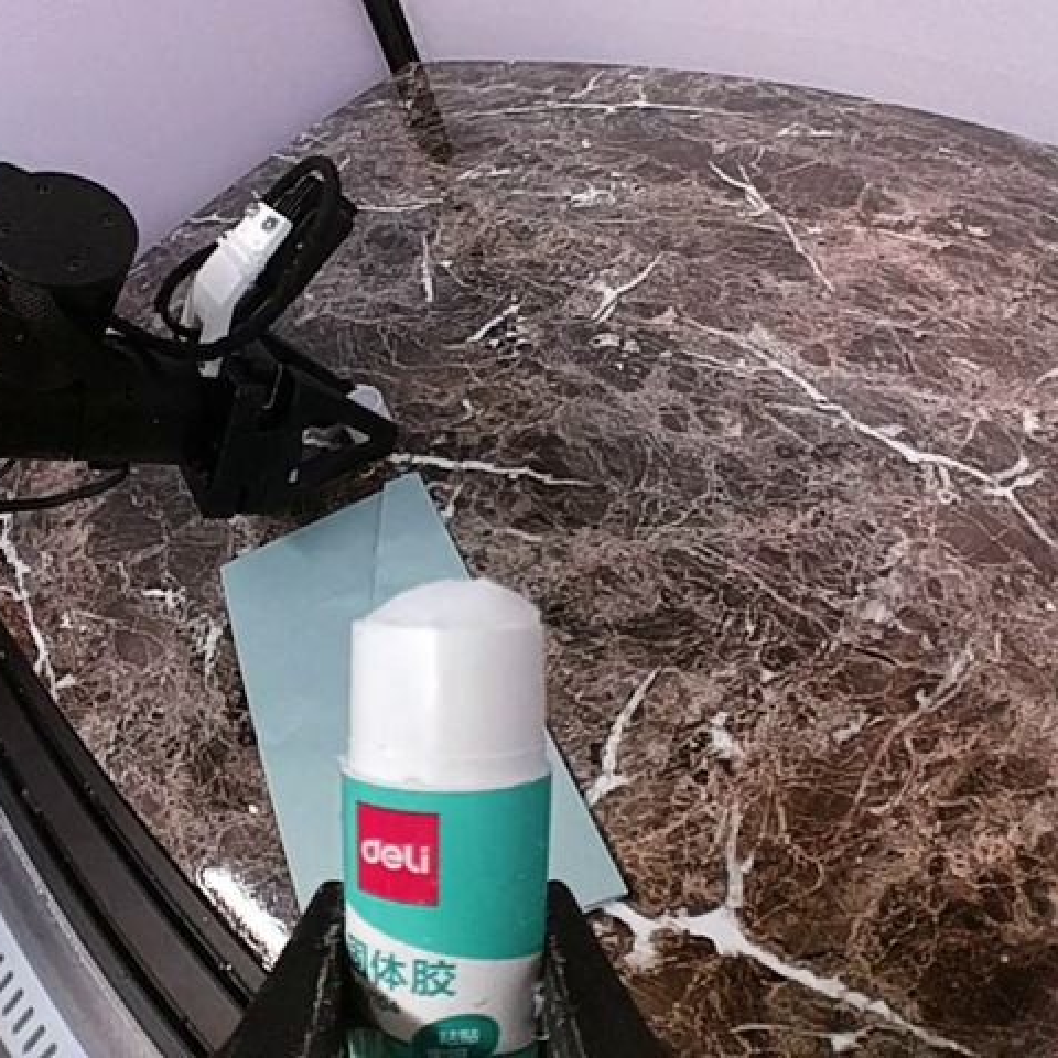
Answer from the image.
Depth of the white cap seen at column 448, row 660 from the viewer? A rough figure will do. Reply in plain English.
Somewhere near 3 inches.
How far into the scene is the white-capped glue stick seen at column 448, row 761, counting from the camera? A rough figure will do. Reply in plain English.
Roughly 3 inches.
